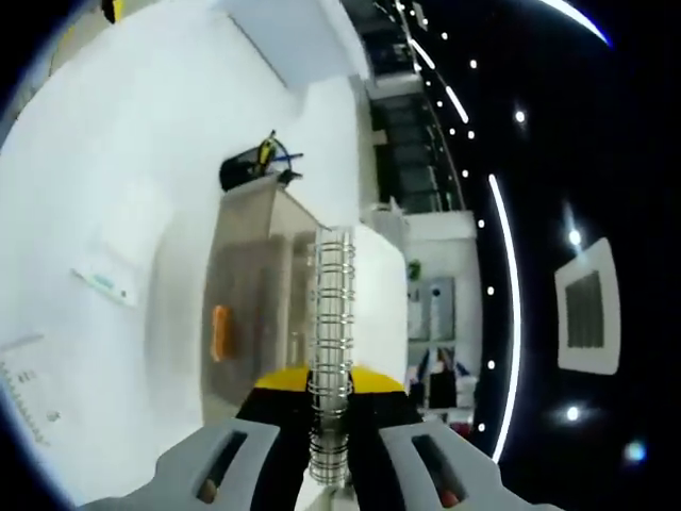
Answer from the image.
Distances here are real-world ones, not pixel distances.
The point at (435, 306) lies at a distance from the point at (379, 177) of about 3.34 metres.
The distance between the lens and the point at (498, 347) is 3.35 metres.
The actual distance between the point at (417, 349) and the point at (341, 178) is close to 4.41 metres.
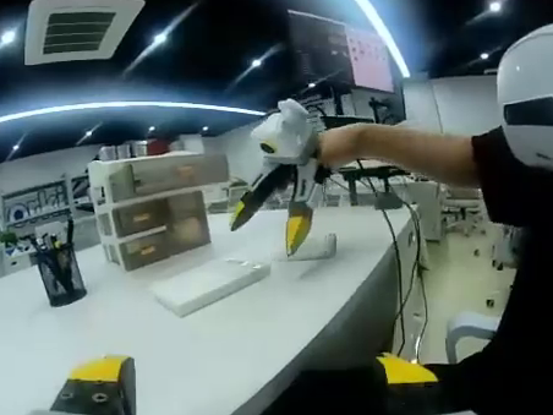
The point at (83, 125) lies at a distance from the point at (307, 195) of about 5.18 metres.
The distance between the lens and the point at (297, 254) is 0.42 metres.
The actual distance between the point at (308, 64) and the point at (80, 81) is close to 3.28 metres.
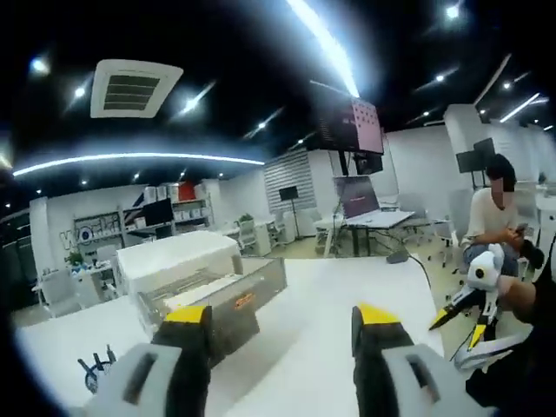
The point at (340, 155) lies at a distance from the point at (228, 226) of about 3.80 metres.
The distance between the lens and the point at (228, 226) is 4.34 metres.
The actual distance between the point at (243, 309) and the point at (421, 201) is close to 5.06 metres.
